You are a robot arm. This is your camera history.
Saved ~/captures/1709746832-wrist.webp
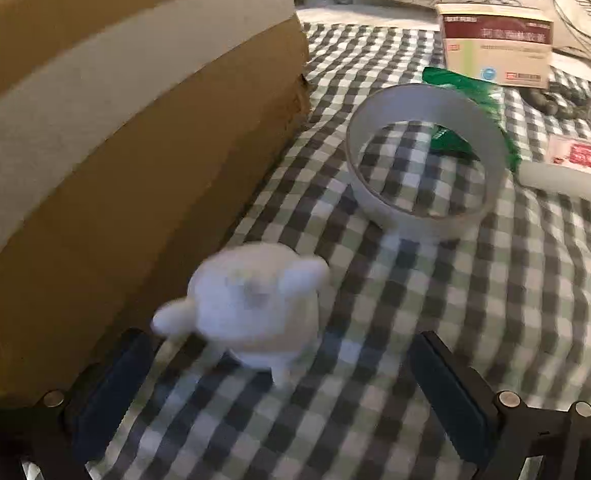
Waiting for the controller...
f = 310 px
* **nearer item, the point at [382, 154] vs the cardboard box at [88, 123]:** The cardboard box at [88, 123].
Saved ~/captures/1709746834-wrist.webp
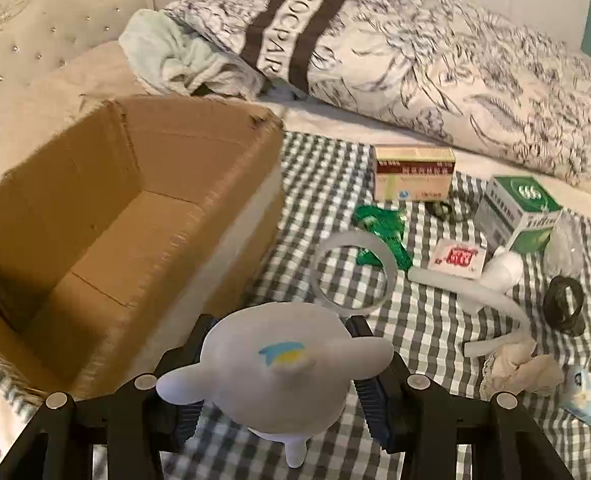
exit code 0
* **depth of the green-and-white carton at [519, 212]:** 29.4 centimeters.
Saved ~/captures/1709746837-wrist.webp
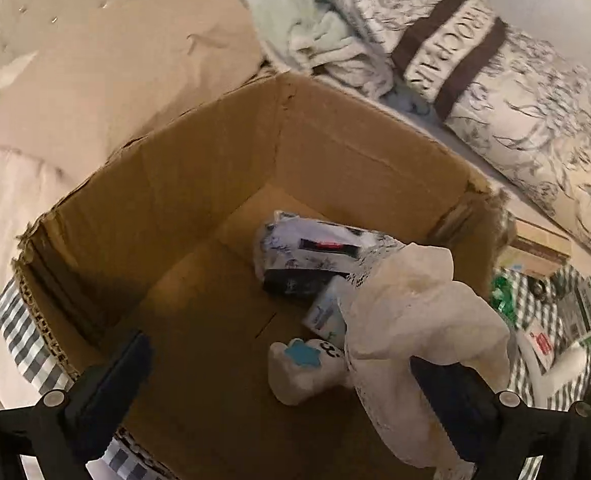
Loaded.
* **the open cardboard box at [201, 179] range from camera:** 24.7 centimeters.
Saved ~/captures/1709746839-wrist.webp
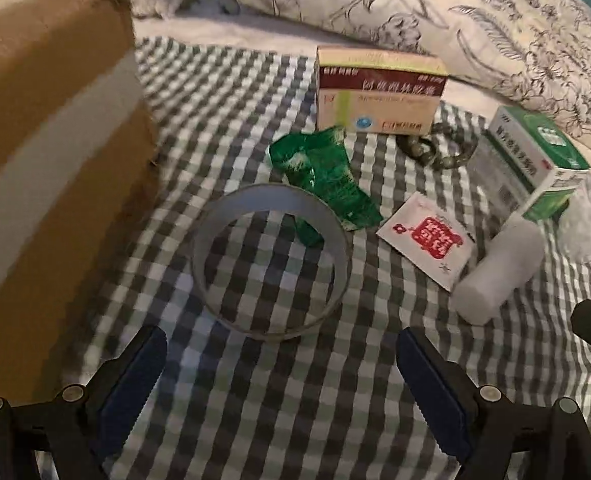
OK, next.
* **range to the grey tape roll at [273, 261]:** 18.5 centimeters.
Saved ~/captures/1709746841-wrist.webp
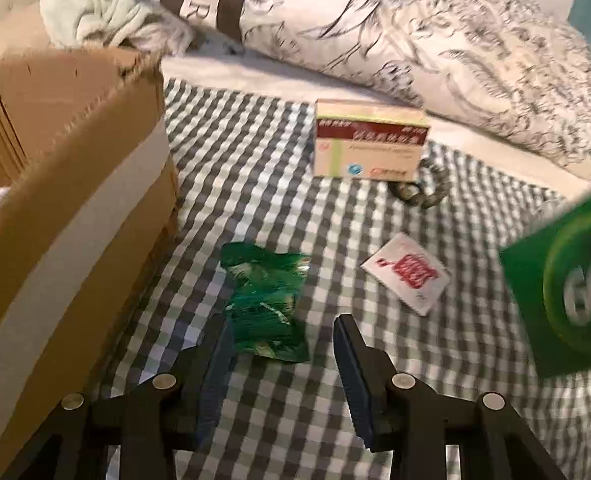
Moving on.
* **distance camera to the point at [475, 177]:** 34.9 centimeters.
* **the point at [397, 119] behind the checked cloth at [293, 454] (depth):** 9.1 centimeters.
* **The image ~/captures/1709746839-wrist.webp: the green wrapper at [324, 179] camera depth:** 19.2 centimeters.
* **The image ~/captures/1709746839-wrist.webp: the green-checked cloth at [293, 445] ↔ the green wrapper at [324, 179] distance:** 15.3 centimeters.
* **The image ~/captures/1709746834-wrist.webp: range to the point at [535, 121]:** 42.0 centimeters.
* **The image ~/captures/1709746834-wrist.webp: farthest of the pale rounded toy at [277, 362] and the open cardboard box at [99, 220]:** The open cardboard box.
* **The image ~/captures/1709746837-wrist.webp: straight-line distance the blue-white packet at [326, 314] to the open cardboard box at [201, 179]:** 15.2 centimeters.
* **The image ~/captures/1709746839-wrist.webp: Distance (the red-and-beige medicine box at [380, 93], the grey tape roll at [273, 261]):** 15.6 centimeters.
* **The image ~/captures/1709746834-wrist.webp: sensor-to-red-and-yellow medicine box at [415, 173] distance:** 36.6 centimeters.
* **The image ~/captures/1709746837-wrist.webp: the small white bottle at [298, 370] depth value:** 20.5 centimeters.
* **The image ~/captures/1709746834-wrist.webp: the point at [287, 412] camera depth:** 7.2 centimeters.
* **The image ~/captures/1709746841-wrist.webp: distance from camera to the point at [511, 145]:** 42.7 centimeters.
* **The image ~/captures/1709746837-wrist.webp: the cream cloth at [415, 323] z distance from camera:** 8.2 centimeters.
